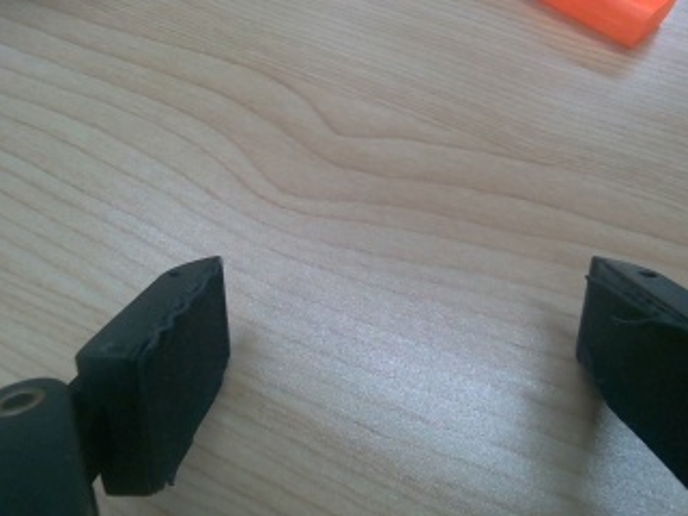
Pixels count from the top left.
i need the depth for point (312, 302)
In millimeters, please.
Approximately 110 millimeters
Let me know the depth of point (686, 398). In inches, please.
Approximately 2.4 inches
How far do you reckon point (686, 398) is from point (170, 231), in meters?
Approximately 0.111 meters
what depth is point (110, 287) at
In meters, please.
Approximately 0.113 meters
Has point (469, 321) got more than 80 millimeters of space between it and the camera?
Yes
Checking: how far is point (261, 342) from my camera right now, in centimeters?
Approximately 10.5 centimeters
